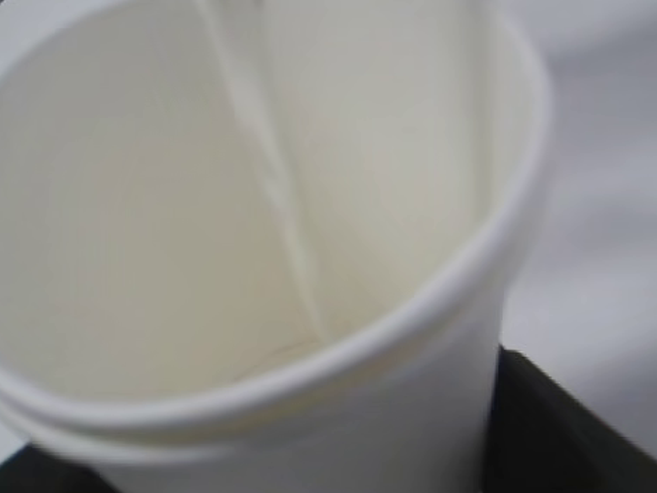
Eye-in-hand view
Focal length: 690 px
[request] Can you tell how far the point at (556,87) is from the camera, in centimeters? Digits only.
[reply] 31.3
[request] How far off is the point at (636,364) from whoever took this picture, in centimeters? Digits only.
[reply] 20.9
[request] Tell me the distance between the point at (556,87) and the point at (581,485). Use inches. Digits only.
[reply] 10.2
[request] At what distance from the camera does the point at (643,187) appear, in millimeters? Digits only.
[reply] 257
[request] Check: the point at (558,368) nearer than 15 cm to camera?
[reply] nope
